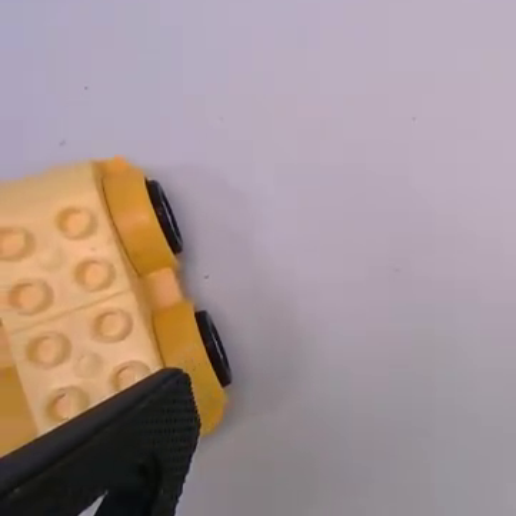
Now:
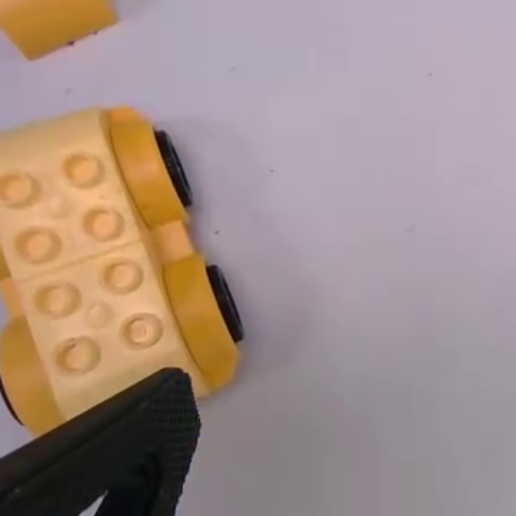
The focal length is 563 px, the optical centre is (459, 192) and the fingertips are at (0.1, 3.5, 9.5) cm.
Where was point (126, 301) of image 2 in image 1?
[116, 349]
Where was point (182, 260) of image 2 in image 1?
[171, 307]
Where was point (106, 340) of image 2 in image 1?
[95, 389]
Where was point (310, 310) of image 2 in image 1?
[300, 352]
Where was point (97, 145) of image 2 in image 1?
[90, 196]
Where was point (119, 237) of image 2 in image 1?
[109, 287]
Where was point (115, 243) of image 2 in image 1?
[105, 293]
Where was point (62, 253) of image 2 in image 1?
[53, 304]
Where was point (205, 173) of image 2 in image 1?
[195, 220]
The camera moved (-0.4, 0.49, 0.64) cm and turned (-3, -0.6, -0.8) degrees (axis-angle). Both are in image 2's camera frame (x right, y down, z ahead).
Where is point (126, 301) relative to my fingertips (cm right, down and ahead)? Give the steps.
Same point in image 1: (116, 349)
Lens distortion: small, but there's too little parallax to triangulate reliably
Estimated depth ≈ 15.3 cm
Right of the camera = (x − centre x) × depth ÷ focal length = (126 − 459) × 15.3 ÷ 563 = -9.0 cm
Down from the camera = (y − centre y) × depth ÷ focal length = (301 − 192) × 15.3 ÷ 563 = 3.0 cm
Offset = (right, down, depth) − fingertips = (-9.0, 3.0, 15.3) − (0.1, 3.5, 9.5) = (-9.1, -0.5, 5.8) cm
Between the fingers? no
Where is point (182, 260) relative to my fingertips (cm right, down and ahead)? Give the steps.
Same point in image 1: (171, 307)
Lens distortion: small, but there's too little parallax to triangulate reliably
Estimated depth ≈ 17.3 cm
Right of the camera = (x − centre x) × depth ÷ focal length = (182 − 459) × 17.3 ÷ 563 = -8.5 cm
Down from the camera = (y − centre y) × depth ÷ focal length = (260 − 192) × 17.3 ÷ 563 = 2.1 cm
Offset = (right, down, depth) − fingertips = (-8.5, 2.1, 17.3) − (0.1, 3.5, 9.5) = (-8.6, -1.4, 7.8) cm
Between the fingers? no
